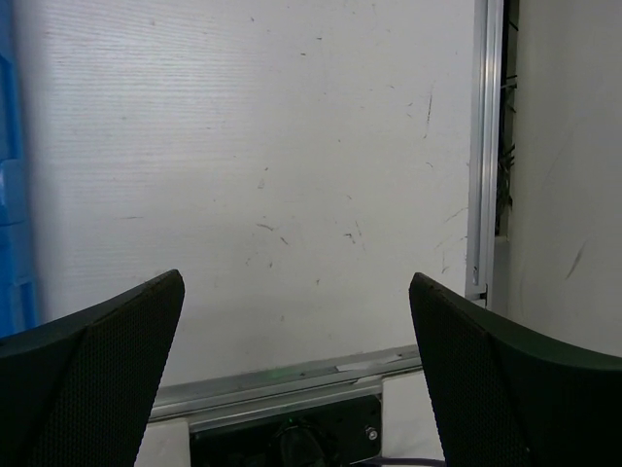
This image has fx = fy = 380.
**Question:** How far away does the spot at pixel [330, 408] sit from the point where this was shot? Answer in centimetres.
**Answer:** 39.9 centimetres

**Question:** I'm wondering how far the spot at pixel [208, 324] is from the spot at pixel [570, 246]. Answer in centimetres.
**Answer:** 40.2 centimetres

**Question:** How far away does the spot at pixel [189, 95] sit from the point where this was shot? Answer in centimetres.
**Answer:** 31.8 centimetres

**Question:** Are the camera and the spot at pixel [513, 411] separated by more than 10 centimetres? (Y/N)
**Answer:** N

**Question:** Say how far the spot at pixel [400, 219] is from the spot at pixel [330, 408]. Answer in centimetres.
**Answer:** 21.1 centimetres

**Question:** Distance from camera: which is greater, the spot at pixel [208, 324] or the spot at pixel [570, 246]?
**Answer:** The spot at pixel [570, 246]

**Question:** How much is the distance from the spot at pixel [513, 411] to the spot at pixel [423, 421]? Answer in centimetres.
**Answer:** 42.1 centimetres

